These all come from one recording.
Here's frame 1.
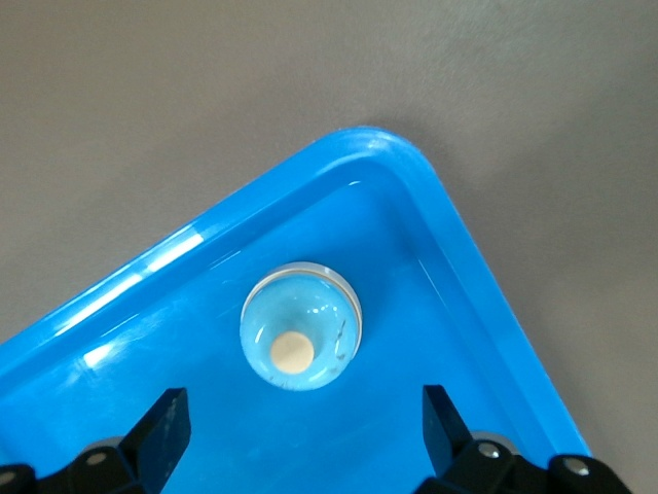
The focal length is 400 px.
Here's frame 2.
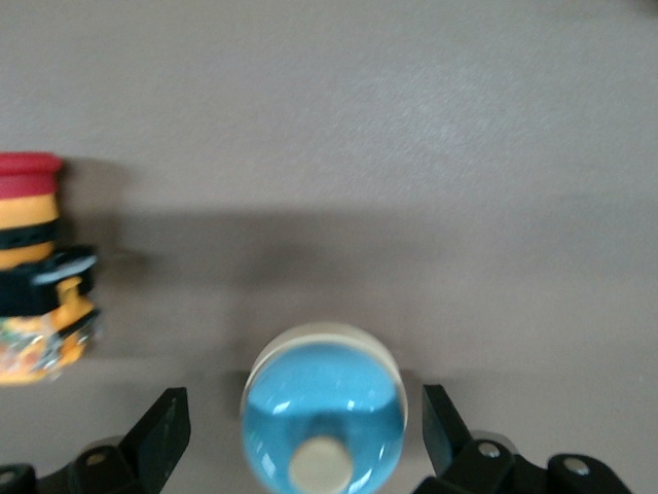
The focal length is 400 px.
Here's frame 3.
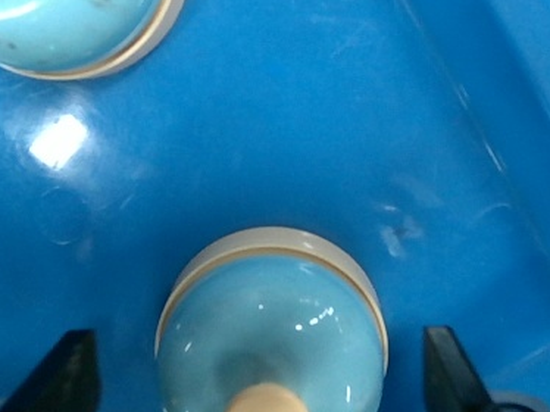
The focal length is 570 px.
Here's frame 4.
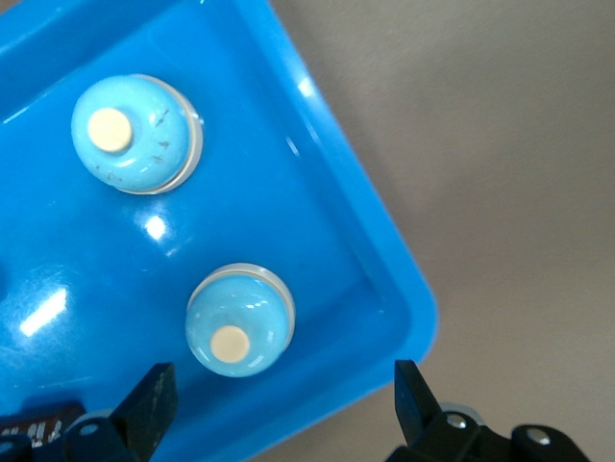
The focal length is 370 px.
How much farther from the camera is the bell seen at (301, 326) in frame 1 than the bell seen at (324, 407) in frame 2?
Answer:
5.5 centimetres
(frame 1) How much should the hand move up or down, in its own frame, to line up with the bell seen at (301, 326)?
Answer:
up by 2.2 centimetres
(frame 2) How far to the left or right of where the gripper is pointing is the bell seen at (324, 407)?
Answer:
right by 0.8 centimetres
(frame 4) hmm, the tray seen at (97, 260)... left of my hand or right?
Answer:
left
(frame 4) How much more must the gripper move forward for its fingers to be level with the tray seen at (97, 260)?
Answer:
about 6.7 centimetres
